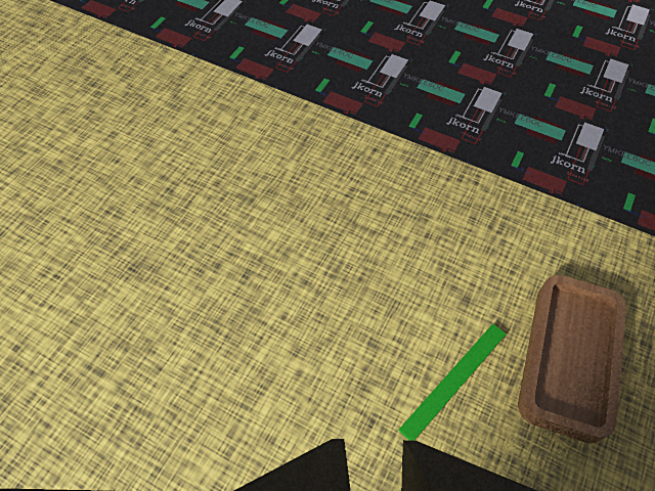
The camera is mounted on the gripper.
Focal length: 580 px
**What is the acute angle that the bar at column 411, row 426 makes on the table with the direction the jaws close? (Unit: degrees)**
47 deg

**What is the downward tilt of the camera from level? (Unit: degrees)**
58 deg

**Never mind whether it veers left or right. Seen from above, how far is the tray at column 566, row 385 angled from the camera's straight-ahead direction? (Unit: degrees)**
19 deg

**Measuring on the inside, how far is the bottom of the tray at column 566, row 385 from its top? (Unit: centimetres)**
0.9 centimetres

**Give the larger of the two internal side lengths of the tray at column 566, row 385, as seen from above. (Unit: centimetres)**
8.7 centimetres

